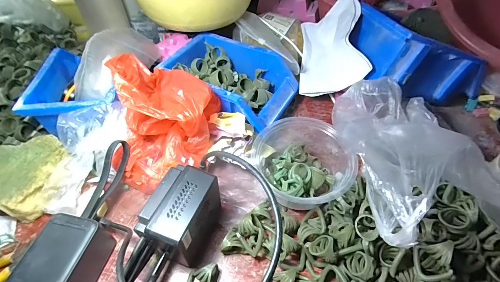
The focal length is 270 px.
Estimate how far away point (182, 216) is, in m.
0.257
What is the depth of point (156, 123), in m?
0.270
